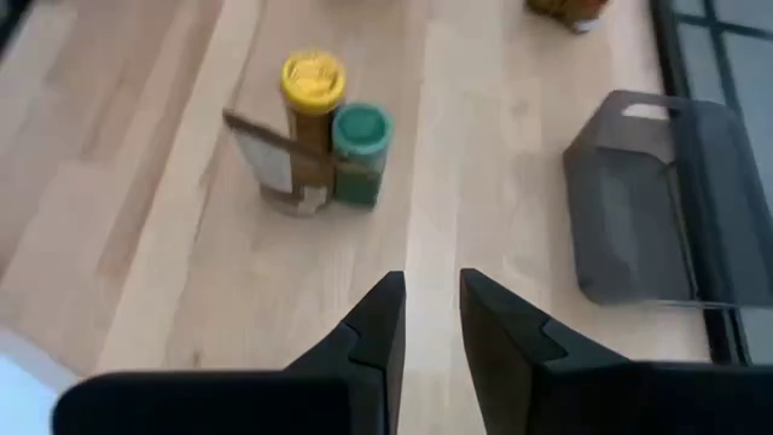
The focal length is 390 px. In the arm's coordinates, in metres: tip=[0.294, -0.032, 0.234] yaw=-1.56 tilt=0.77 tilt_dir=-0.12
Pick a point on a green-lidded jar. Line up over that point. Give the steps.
Green-lidded jar: pixel (364, 126)
Spot straight below the gripper: (366, 352)
Gap right in the picture: about -0.013 m
Gap up in the picture: about 0.148 m
Picture right, in the arm's axes = (cos(yaw), sin(yaw)) = (cos(-1.56), sin(-1.56)) = (0.011, -1.000)
Picture up, in the arm's axes = (-sin(yaw), cos(yaw)) = (1.000, 0.011)
Move = gap right * picture right + gap up * picture up = -0.013 * (0.011, -1.000) + 0.148 * (1.000, 0.011) = (0.148, 0.015) m
Target = tip + move = (0.294, -0.032) + (0.148, 0.015) = (0.442, -0.017) m
Distance to move = sqrt(0.148^2 + 0.015^2) = 0.149 m
Lined up to begin with (within 0.02 m)? 0.149 >= 0.02, so no
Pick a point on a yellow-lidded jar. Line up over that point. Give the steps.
Yellow-lidded jar: pixel (312, 70)
Spot straight below the gripper: (366, 352)
Gap right in the picture: about -0.054 m
Gap up in the picture: about 0.193 m
Picture right, in the arm's axes = (cos(yaw), sin(yaw)) = (cos(-1.56), sin(-1.56)) = (0.011, -1.000)
Picture up, in the arm's axes = (-sin(yaw), cos(yaw)) = (1.000, 0.011)
Move = gap right * picture right + gap up * picture up = -0.054 * (0.011, -1.000) + 0.193 * (1.000, 0.011) = (0.192, 0.056) m
Target = tip + move = (0.294, -0.032) + (0.192, 0.056) = (0.486, 0.024) m
Distance to move = sqrt(0.192^2 + 0.056^2) = 0.200 m
Lined up to begin with (within 0.02 m)? 0.200 >= 0.02, so no
